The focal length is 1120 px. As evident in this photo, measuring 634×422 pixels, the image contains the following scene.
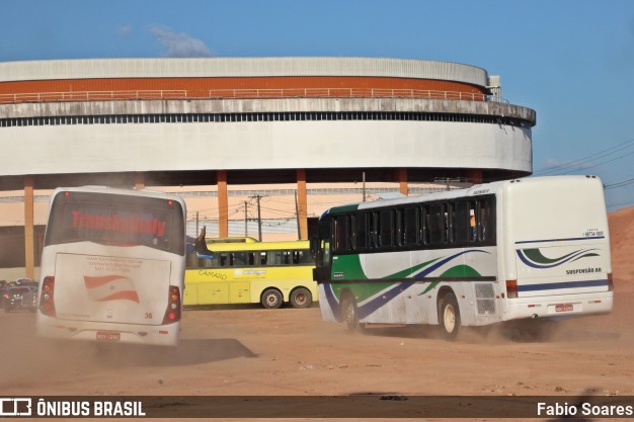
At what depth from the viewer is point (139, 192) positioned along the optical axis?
20216 mm

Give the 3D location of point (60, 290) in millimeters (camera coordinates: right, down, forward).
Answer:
(-4439, 1383, 19323)

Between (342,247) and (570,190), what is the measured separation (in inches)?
351

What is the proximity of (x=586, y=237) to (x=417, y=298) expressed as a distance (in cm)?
510

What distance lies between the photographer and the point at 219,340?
92.6ft

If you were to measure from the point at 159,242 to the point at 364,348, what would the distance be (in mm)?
6038

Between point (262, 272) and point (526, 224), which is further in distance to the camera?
point (262, 272)

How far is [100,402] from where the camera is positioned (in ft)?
47.8

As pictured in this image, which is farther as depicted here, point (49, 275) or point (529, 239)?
point (529, 239)

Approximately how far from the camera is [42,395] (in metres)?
15.4

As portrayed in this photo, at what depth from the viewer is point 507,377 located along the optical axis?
16.6 metres

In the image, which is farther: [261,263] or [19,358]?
[261,263]

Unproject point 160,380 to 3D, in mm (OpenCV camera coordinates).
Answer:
(-2415, 2610, 17245)

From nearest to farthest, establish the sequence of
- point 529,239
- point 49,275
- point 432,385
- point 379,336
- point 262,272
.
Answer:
point 432,385 → point 49,275 → point 529,239 → point 379,336 → point 262,272

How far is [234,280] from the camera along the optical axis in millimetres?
52744

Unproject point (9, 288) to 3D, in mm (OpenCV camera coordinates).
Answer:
(-15699, 3983, 57076)

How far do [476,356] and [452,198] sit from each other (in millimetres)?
5953

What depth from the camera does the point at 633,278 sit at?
169 ft

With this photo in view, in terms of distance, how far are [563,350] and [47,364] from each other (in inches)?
385

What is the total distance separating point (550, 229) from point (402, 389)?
9376 mm

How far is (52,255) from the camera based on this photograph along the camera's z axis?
19370 millimetres

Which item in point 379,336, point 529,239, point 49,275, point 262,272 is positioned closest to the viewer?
point 49,275

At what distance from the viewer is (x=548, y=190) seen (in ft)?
78.5
